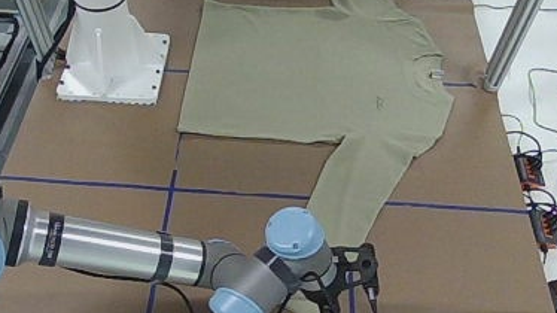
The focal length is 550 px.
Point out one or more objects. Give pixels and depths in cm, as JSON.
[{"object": "orange black connector block", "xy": [530, 172], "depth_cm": 137.5}]
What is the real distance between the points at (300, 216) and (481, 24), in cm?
136.7
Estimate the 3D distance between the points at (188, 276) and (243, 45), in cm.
89.8
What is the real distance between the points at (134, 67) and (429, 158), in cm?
78.7
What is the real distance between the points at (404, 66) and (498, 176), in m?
0.413
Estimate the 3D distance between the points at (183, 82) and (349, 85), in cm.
43.6
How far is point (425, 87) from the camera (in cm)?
144.2
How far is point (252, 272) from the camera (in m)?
0.767
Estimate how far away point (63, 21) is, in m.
1.361
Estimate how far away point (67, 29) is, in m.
1.372
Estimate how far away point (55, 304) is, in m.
1.089
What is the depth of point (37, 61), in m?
1.436
